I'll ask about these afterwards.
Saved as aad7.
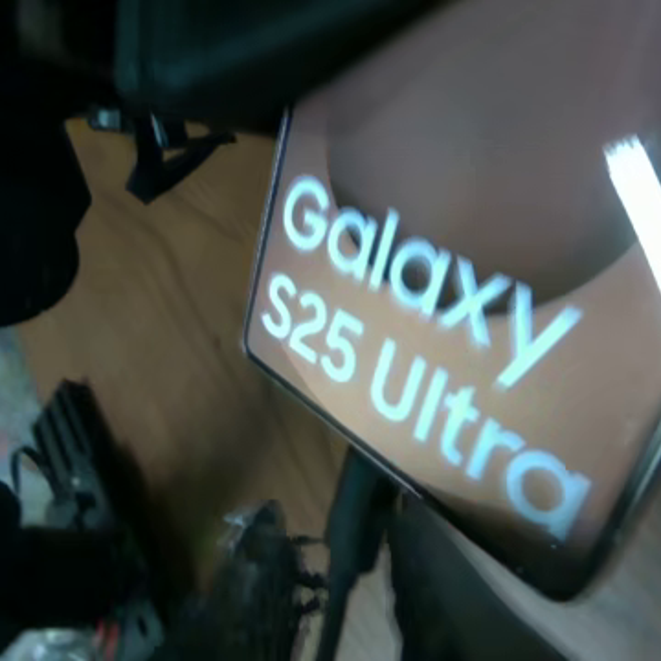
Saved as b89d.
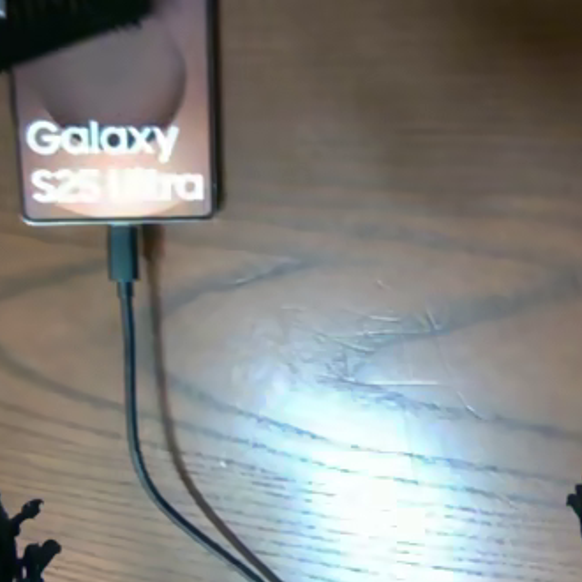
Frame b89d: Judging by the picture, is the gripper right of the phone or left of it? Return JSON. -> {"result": "right"}
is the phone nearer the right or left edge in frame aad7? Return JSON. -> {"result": "right"}
